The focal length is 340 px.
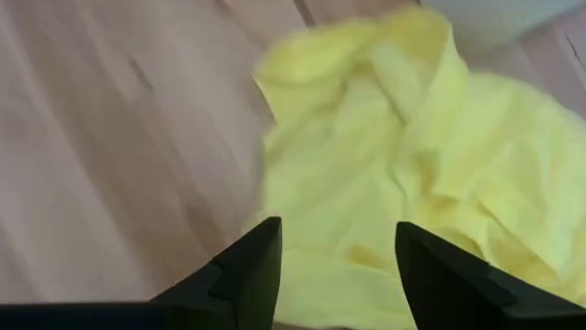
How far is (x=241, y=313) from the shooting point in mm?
62

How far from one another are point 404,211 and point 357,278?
41 mm

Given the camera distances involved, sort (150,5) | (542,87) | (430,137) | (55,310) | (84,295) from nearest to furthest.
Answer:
(55,310), (430,137), (84,295), (150,5), (542,87)

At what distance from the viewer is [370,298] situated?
170 mm

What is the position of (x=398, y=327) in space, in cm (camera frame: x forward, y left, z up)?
(17.2, -5.6, -8.6)

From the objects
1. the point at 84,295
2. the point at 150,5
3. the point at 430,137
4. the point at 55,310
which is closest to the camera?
the point at 55,310

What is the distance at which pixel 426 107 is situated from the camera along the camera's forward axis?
0.535 ft

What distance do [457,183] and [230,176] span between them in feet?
0.445

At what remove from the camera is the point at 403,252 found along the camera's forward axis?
0.317ft

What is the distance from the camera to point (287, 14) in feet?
0.812

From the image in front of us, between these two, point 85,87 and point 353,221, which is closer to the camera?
point 353,221

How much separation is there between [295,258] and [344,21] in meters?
0.181

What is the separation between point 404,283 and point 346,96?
12.1cm

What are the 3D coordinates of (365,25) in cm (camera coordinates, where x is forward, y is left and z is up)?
(24.3, -5.3, 10.1)

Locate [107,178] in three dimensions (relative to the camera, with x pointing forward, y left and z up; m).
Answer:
(0.207, 0.111, -0.008)

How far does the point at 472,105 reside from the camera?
6.87 inches

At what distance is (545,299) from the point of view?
58 mm

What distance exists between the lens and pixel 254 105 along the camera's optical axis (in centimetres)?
23.2

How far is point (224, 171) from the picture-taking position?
8.69 inches

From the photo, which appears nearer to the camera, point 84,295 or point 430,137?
point 430,137

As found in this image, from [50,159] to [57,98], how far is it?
0.037 meters

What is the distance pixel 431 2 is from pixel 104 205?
28.0 cm

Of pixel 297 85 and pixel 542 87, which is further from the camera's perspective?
pixel 542 87
